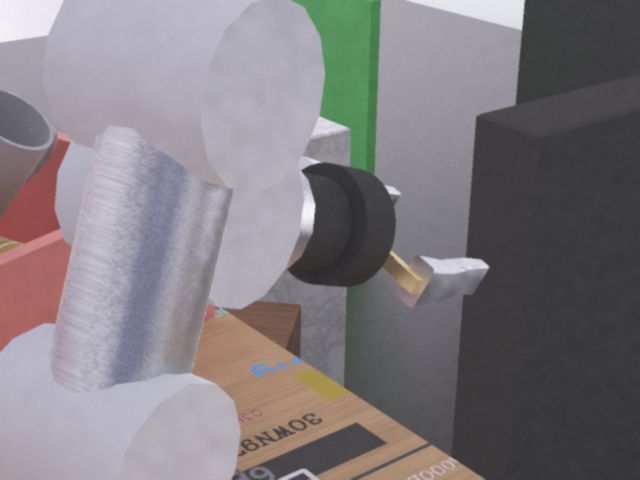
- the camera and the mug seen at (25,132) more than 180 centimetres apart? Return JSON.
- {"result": false}
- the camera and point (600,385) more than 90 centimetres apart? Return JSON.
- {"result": true}
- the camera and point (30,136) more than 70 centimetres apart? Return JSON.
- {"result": true}
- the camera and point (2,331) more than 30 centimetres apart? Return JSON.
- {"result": true}
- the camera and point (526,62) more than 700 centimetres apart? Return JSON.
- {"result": false}
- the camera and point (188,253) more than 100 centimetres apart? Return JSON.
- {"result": false}
